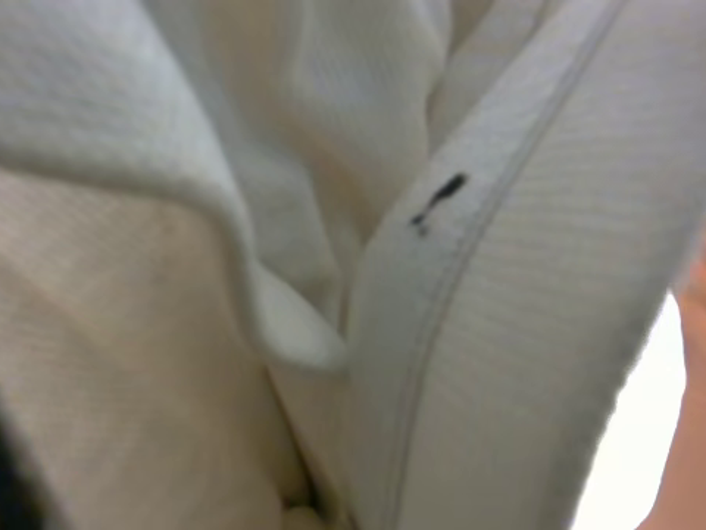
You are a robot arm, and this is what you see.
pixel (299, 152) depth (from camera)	133 mm
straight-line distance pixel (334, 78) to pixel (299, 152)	22 mm
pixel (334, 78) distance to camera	126 mm
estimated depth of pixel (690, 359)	212 mm
